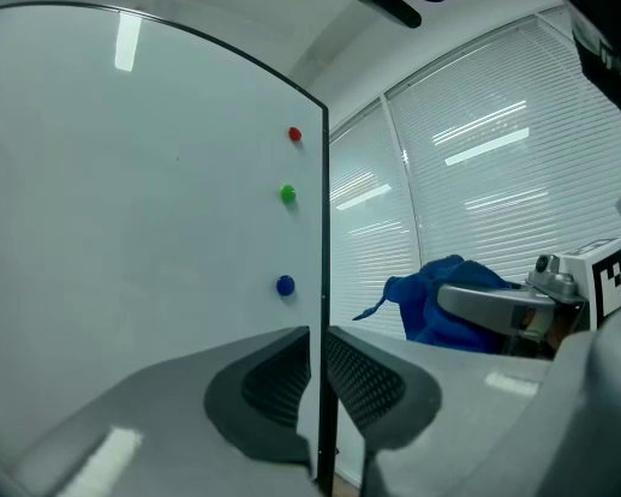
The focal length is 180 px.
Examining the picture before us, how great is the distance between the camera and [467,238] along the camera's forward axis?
1.771ft

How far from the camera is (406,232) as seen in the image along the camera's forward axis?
2.413 ft

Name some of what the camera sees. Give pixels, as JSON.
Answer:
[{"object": "cloth", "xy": [429, 295]}]

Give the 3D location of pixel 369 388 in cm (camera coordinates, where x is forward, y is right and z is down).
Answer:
(6.7, 2.5, 6.2)

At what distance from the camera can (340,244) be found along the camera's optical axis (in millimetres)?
1056

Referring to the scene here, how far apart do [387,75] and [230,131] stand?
4.073 ft

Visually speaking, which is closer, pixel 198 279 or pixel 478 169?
pixel 198 279

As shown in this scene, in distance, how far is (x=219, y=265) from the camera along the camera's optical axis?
23.6cm

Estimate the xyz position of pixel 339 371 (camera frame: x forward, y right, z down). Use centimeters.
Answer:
(9.0, 1.6, 6.9)

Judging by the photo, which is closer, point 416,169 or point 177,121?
point 177,121

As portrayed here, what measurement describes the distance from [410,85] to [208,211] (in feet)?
3.88

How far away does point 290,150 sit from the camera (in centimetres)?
32.7

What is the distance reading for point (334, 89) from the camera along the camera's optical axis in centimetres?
122.4

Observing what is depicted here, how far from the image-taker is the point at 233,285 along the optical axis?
0.805 ft

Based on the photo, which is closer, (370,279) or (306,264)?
(306,264)

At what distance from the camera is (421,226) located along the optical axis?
688 mm

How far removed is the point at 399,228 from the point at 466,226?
11.22 inches

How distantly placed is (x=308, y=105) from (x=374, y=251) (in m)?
0.70
